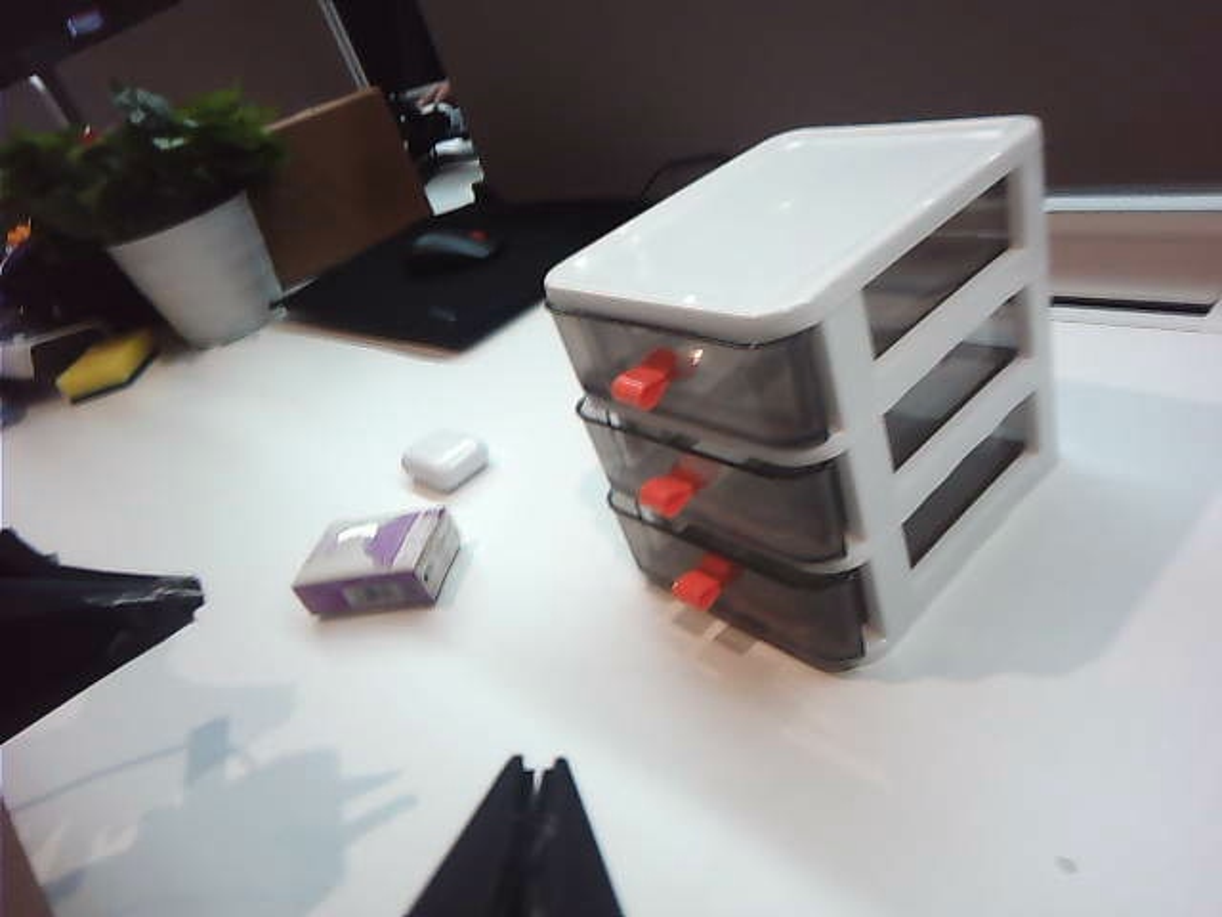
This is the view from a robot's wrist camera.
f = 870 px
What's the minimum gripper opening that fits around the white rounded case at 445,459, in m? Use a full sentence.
The white rounded case at 445,459 is approximately 0.048 meters in width.
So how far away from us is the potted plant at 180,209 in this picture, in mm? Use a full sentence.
The estimated depth of the potted plant at 180,209 from the camera is 914 millimeters.
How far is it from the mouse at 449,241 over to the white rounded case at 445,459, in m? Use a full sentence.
The 3D distance between the mouse at 449,241 and the white rounded case at 445,459 comes to 0.383 meters.
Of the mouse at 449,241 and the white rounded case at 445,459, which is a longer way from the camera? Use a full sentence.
In this photo, of the mouse at 449,241 and the white rounded case at 445,459, the more distant one is the mouse.
